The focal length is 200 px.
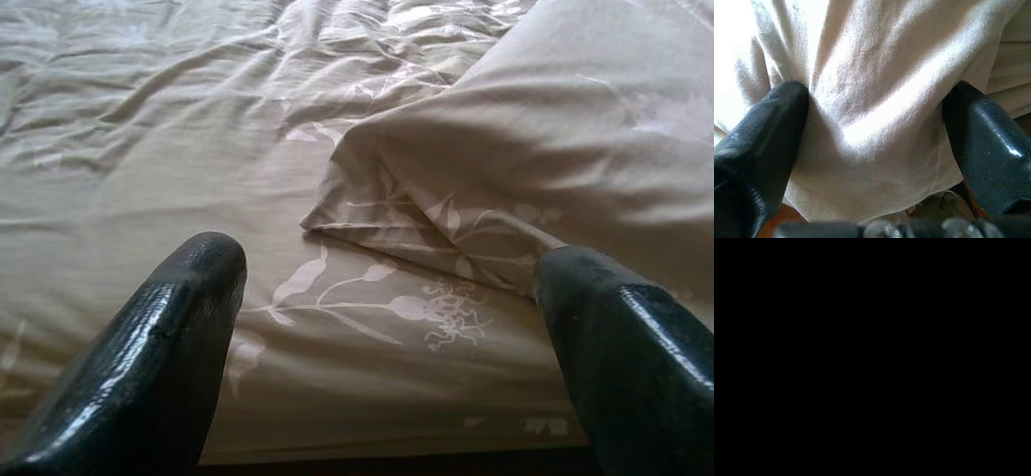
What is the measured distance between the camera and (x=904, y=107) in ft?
0.234

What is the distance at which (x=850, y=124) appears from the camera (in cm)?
8.3

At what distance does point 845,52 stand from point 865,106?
22 mm

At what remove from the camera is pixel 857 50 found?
71 mm

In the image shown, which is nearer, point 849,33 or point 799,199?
point 849,33

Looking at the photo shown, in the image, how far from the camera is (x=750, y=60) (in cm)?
8.4

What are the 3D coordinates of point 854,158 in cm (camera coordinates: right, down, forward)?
(-0.8, 1.7, 8.3)

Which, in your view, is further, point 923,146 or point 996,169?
point 923,146

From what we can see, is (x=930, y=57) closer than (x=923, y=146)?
Yes

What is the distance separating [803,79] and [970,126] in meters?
0.069

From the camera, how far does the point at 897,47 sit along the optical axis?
69mm

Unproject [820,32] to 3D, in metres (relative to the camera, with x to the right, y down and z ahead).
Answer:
(-0.019, -0.031, 0.072)

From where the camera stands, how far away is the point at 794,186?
0.094m

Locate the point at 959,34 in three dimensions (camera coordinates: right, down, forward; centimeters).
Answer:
(2.9, -2.8, 6.6)

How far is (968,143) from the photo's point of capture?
73 mm

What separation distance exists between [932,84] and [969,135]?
0.024m

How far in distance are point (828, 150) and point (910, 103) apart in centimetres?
4.2

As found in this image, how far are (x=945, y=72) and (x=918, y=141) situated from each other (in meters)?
0.033

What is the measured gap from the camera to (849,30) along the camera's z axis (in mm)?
69

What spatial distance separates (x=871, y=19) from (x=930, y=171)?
0.259 feet

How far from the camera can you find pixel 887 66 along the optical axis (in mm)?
71
